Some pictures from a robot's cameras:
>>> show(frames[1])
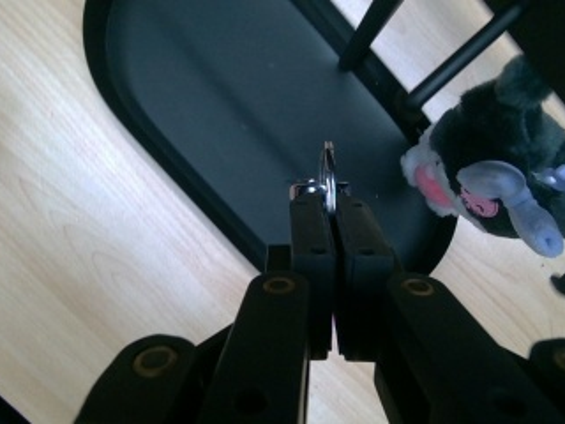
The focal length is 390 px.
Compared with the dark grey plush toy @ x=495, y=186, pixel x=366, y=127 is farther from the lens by 12.3 centimetres.
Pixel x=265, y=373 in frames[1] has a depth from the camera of 5.3 centimetres.
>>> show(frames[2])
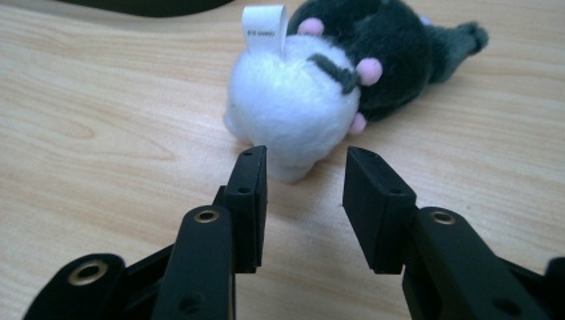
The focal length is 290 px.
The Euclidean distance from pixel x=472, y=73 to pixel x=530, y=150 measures 5.4 centimetres.
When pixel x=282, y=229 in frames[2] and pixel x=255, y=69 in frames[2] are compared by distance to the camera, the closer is pixel x=255, y=69 in frames[2].
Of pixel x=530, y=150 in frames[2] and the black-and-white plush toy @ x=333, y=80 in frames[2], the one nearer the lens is the black-and-white plush toy @ x=333, y=80 in frames[2].
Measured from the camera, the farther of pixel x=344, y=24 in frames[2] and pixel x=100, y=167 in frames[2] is pixel x=100, y=167 in frames[2].
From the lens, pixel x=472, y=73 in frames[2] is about 16.8 centimetres away.
